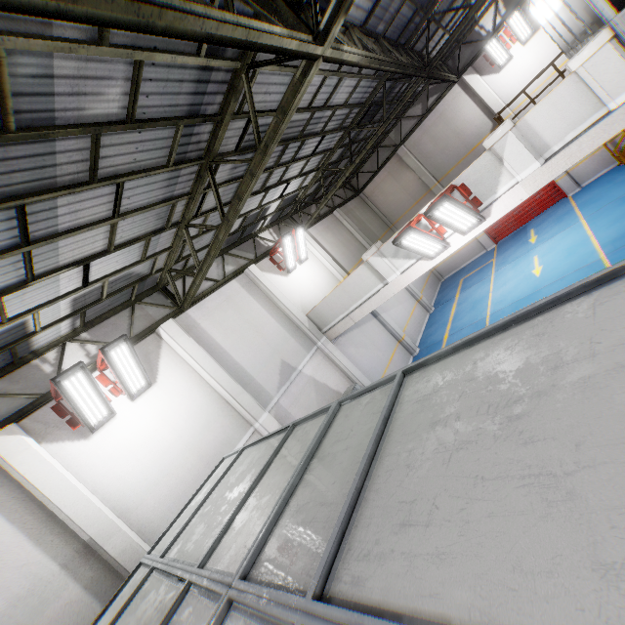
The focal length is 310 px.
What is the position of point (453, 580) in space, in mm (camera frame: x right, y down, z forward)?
(562, 1068, 1245)

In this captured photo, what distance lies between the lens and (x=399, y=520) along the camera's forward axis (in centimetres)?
169

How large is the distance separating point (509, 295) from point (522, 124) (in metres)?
7.78

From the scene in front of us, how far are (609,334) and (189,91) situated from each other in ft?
19.1

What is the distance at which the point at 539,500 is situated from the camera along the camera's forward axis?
1231mm

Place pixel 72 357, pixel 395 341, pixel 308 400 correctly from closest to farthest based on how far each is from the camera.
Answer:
pixel 72 357 → pixel 308 400 → pixel 395 341

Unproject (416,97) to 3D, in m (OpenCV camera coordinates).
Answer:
(5.51, -11.41, 16.56)

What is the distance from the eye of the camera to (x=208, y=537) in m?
3.70

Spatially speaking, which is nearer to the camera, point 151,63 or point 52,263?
point 151,63

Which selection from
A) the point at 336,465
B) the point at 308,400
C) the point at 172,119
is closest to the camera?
the point at 336,465

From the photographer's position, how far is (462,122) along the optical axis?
16.2 metres

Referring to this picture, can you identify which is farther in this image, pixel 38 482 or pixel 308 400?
pixel 308 400

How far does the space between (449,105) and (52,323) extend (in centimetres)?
1920

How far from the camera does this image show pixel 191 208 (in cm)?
723

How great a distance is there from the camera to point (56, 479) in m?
6.14

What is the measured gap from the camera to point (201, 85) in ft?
16.0

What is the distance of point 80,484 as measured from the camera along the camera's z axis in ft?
20.8

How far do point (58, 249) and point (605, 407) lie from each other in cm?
691

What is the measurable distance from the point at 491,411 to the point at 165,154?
611 cm

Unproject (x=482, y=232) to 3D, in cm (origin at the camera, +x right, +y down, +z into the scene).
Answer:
(998, -466, 1830)

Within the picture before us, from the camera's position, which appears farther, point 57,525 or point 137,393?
point 137,393

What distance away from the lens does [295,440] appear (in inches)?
157

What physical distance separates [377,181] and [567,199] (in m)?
9.93
